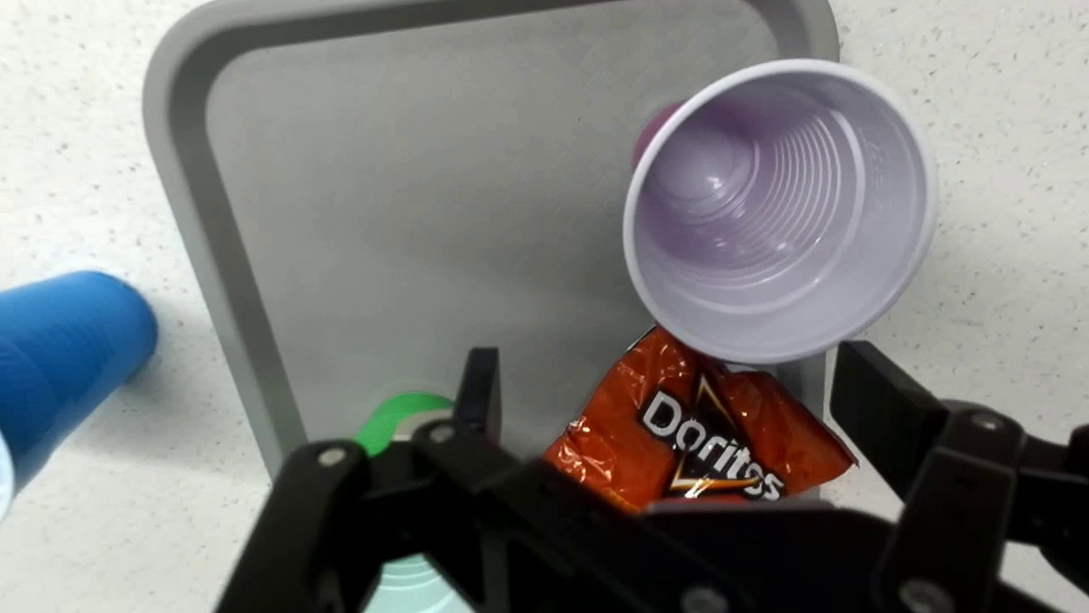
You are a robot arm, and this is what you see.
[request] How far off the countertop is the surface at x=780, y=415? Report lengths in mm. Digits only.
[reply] 42
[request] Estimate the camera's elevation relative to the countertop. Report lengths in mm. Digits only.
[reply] 300
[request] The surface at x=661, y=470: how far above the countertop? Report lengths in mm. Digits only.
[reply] 49
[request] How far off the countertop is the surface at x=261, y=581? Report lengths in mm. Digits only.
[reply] 241
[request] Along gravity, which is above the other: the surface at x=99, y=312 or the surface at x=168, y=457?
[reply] surface at x=99, y=312
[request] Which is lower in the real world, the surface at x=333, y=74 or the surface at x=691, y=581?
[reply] surface at x=333, y=74
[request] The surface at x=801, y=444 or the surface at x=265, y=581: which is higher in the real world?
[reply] surface at x=265, y=581
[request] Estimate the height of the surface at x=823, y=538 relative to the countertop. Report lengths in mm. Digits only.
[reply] 233
